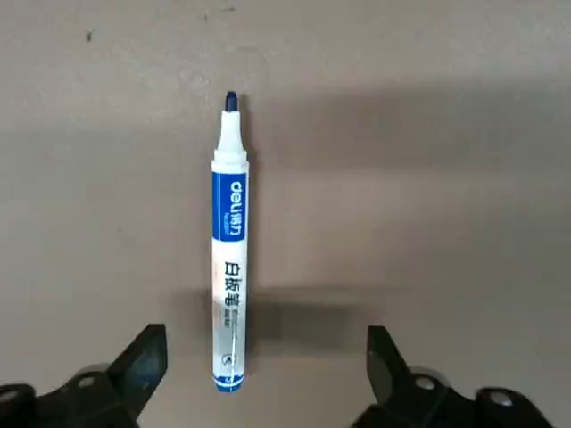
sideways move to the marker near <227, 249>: 16 millimeters to the left
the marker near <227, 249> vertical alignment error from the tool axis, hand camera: 39 millimeters up
